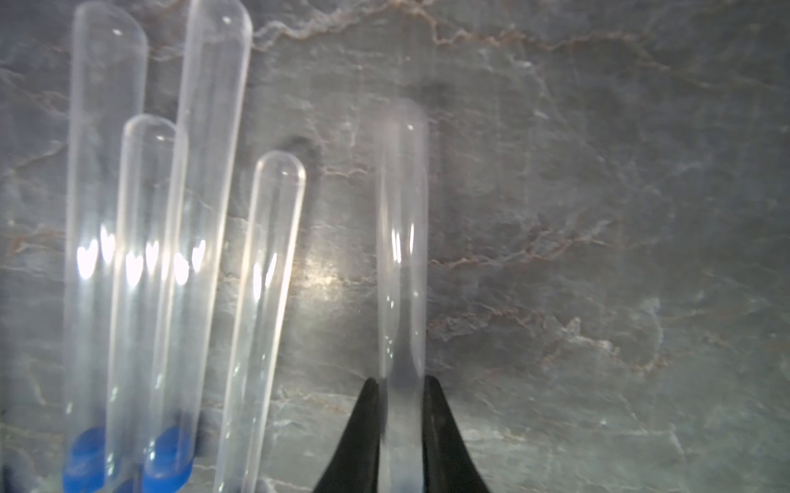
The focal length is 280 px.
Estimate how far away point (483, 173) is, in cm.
8.4
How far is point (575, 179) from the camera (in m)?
0.084
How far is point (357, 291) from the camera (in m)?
0.095
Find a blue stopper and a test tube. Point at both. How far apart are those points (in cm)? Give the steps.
Blue stopper: at (166, 459), depth: about 10.6 cm
Test tube: at (393, 261), depth: about 9.2 cm
Gap in the image plane: about 11.4 cm
Depth gap = 10.6 - 9.2 = 1.4 cm
Distance = sqrt(gap in the image plane^2 + depth gap^2) = sqrt(11.4^2 + 1.4^2) = 11.5 cm
